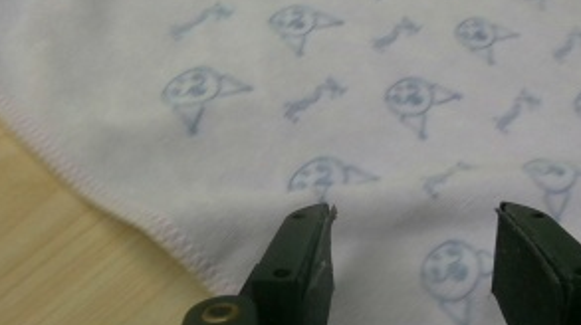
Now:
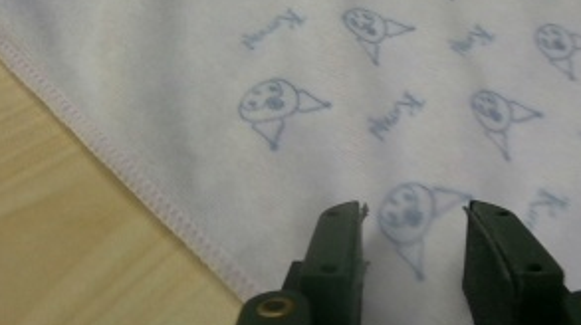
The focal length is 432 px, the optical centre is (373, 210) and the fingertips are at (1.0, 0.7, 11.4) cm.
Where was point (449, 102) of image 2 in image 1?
[369, 87]
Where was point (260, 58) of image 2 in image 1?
[186, 48]
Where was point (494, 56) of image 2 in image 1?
[419, 46]
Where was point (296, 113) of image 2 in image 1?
[216, 97]
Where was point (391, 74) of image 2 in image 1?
[314, 61]
